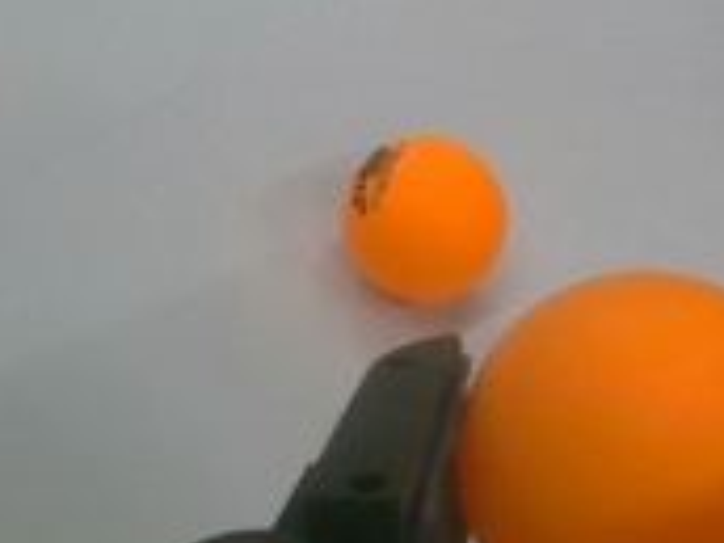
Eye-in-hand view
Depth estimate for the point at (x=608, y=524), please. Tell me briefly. About 3.0 inches.
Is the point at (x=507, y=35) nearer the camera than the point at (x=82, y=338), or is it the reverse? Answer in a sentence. The nearer one is the point at (x=82, y=338).
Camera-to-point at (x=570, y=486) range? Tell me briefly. Looks like 3.1 inches.
